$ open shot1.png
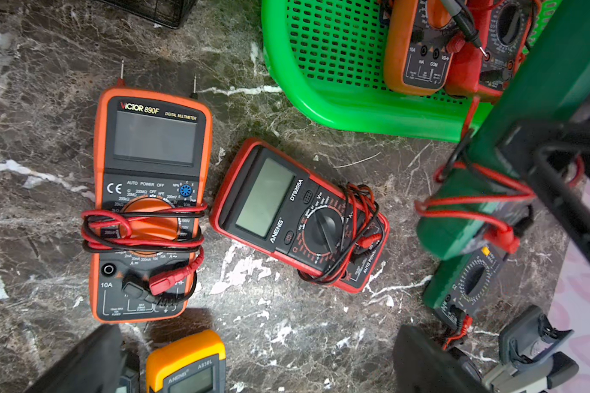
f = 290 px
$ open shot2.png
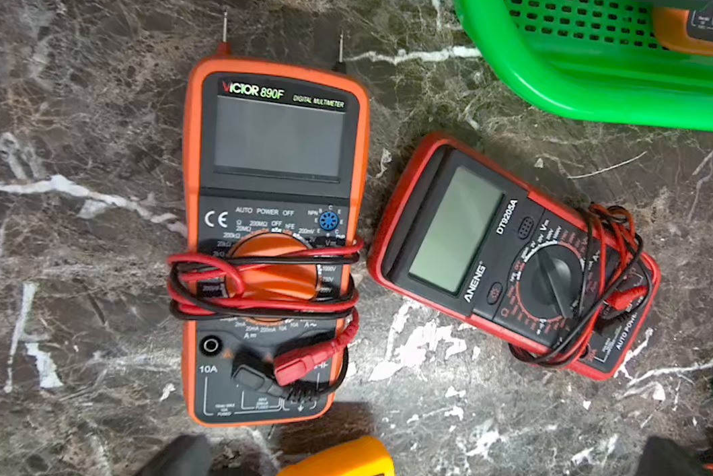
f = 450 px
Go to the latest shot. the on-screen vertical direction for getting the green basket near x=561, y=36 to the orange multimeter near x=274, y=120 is down
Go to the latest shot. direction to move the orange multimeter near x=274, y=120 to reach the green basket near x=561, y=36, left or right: right
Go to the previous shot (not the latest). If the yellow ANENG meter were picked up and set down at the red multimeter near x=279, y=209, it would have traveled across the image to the right.
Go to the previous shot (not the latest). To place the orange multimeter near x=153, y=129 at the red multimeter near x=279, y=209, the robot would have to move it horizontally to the right in the image.
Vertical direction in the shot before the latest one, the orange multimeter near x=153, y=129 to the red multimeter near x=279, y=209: down.
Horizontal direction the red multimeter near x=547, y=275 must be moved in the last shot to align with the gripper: left.
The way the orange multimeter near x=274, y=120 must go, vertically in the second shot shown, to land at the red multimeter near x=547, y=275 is down.
